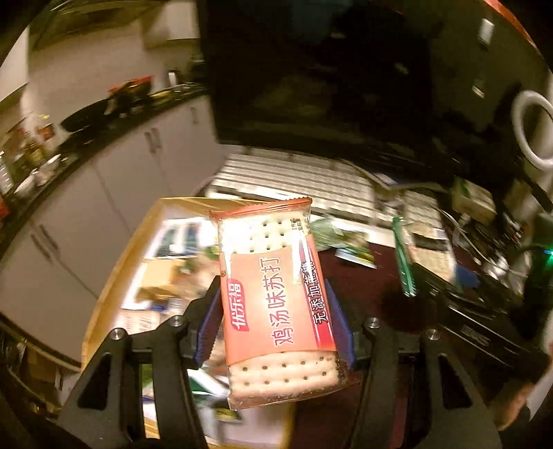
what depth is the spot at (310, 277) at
0.102 meters.
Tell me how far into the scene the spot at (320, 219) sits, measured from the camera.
0.300 meters.
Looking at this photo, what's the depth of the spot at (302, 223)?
0.120 meters.
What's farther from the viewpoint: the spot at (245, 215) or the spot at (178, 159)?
The spot at (178, 159).
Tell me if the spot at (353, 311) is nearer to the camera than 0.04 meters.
No.
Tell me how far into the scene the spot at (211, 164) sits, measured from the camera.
1.546 meters.
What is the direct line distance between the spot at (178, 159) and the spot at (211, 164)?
0.397 meters.
